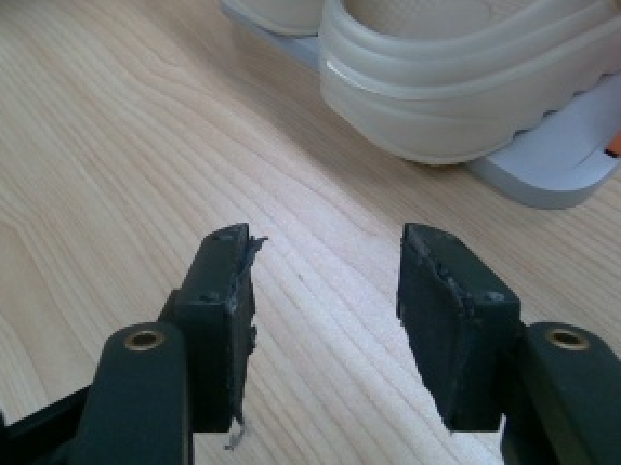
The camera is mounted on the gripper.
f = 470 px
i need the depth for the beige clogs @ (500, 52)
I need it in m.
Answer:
Roughly 0.153 metres from the viewpoint.
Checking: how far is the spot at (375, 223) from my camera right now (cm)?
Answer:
About 19.6 centimetres.
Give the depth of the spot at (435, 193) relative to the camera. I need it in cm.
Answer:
Estimated at 19.9 centimetres.
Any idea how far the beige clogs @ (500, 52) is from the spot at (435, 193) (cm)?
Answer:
6.3 centimetres
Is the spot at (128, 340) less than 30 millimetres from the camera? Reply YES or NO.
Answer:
NO
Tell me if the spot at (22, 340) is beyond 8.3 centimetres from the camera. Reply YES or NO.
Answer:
YES
